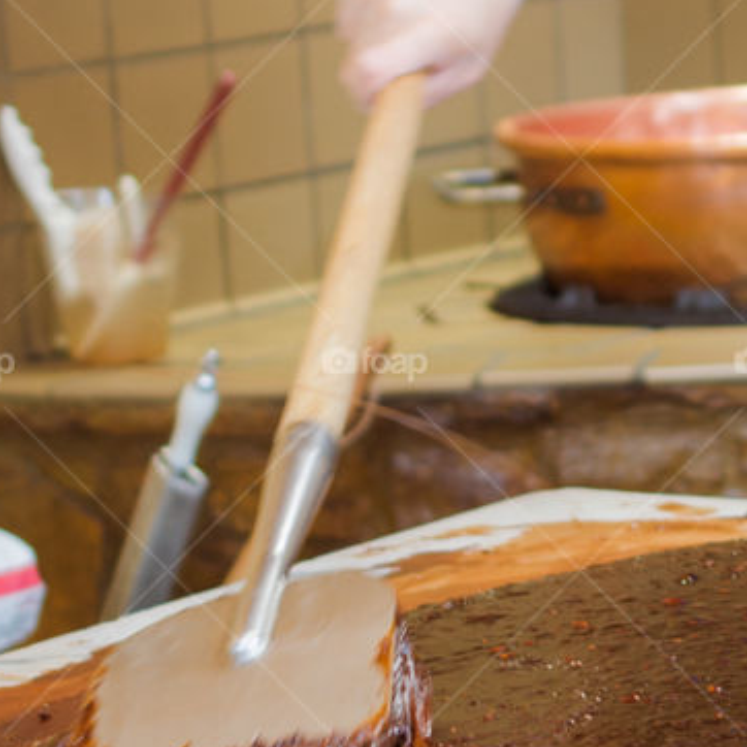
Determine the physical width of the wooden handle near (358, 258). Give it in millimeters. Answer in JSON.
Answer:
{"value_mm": 41}
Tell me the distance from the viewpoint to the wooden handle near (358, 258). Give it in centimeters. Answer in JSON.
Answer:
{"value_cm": 309.7}
